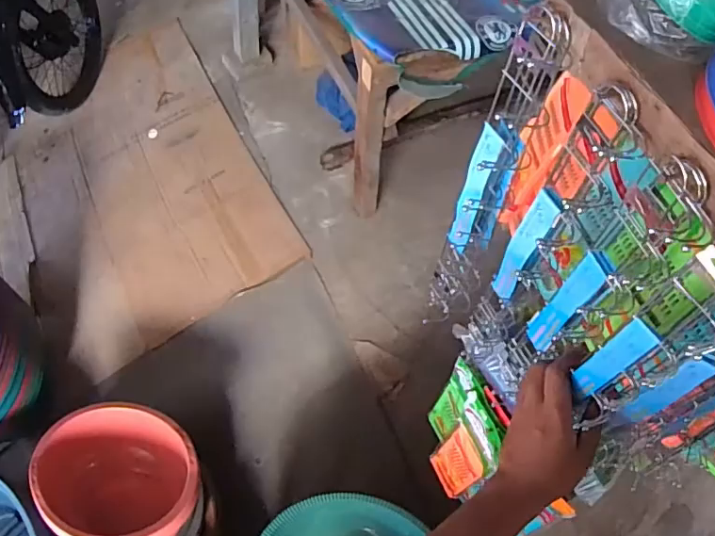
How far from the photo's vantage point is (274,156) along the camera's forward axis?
5.814ft

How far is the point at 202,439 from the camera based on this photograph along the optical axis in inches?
53.30

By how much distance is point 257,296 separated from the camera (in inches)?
59.95

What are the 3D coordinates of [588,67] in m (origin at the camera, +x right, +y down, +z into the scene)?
(0.144, -0.133, 0.341)

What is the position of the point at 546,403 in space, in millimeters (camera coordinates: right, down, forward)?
(160, 119, 477)

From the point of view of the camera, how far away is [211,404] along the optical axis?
1.396 metres

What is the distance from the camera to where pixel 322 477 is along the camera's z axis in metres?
1.322

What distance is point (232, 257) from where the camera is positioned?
5.129 ft

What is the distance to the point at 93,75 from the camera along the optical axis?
1.817 m

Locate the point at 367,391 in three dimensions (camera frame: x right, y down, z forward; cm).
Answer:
(1.5, 30.1, 143.0)

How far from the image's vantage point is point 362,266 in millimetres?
1616

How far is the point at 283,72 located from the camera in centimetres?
190.7
